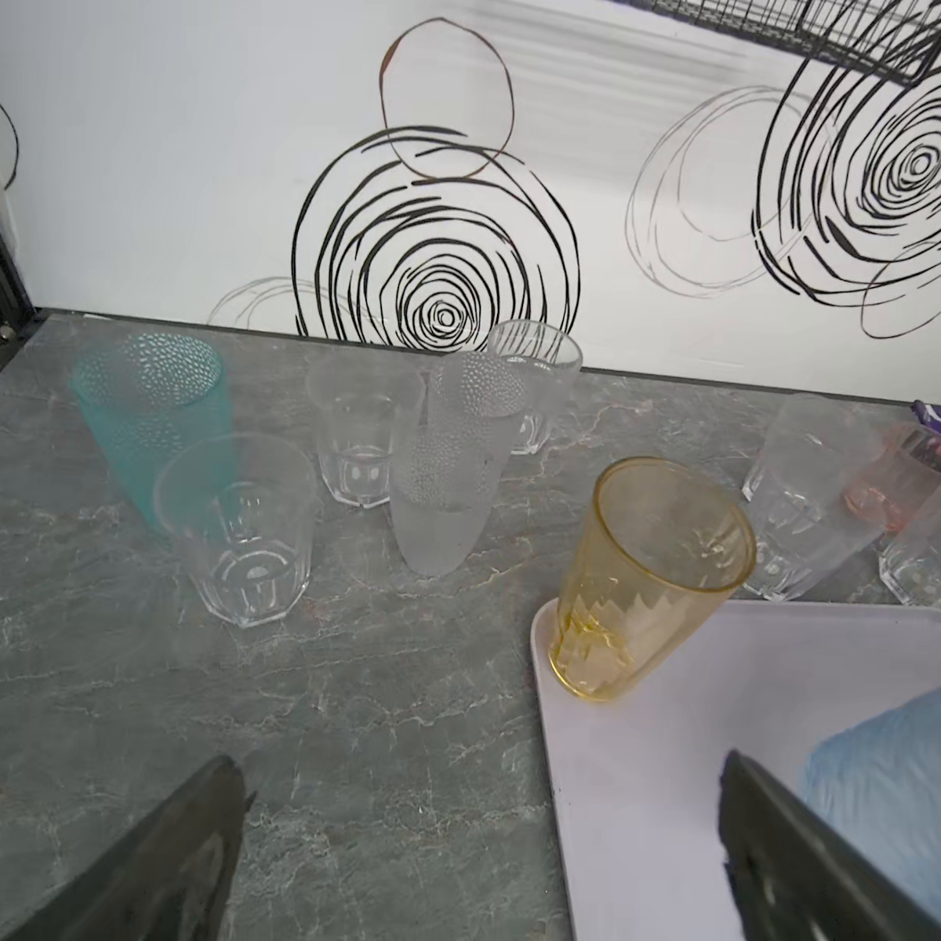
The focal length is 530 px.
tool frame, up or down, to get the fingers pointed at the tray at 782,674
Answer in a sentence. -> For pointing at the tray at 782,674, the required vertical shift in the gripper frame is down.
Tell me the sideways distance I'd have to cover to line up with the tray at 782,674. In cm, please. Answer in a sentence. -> The side-to-side move that centers the gripper on the tray at 782,674 is 22.1 cm to the right.
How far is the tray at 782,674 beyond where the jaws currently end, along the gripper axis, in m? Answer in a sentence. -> The gripper's remaining advance to be level with the tray at 782,674 is 0.218 m.
